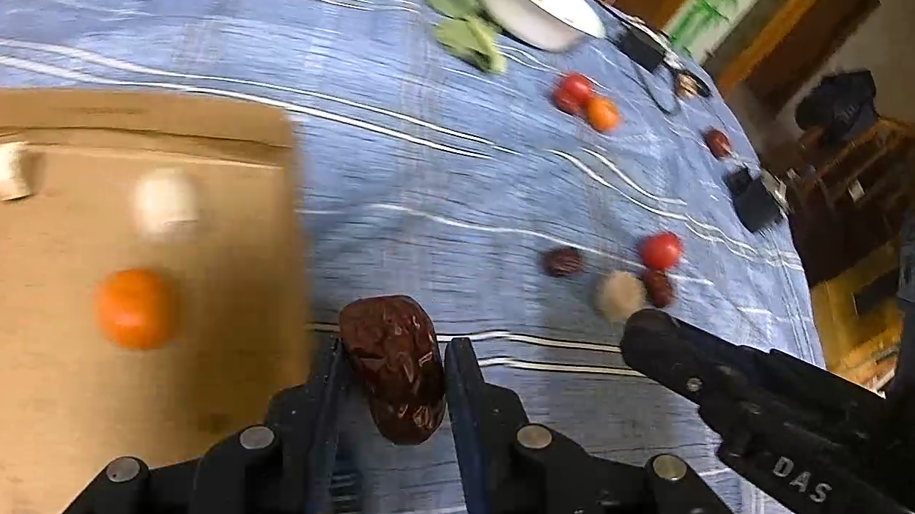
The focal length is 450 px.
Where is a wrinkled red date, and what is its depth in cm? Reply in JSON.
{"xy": [398, 370], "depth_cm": 11.1}
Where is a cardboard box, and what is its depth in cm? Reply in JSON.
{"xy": [53, 400], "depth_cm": 13.4}
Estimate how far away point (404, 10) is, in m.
0.36
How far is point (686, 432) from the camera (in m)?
0.23
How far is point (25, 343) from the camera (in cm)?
13.9
